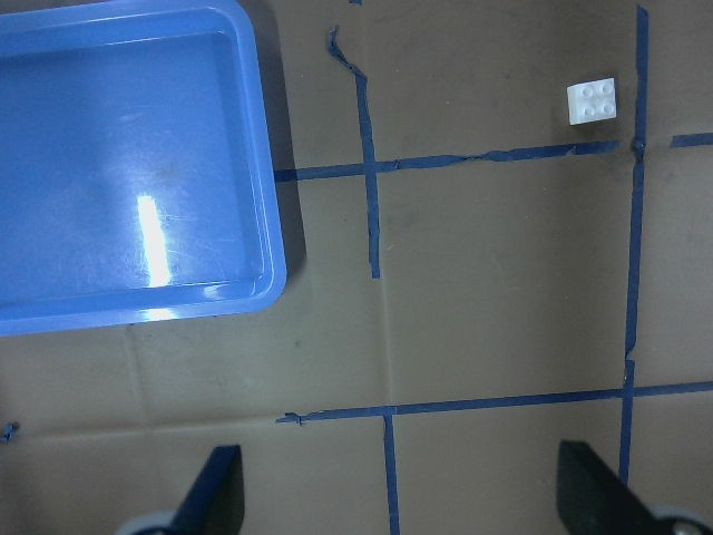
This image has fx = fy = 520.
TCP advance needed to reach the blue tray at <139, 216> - 321 millimetres
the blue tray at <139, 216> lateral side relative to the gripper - left
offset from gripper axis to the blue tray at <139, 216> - left: 214 millimetres and up: 75 millimetres
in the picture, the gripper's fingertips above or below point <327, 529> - above
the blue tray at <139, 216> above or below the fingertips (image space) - above
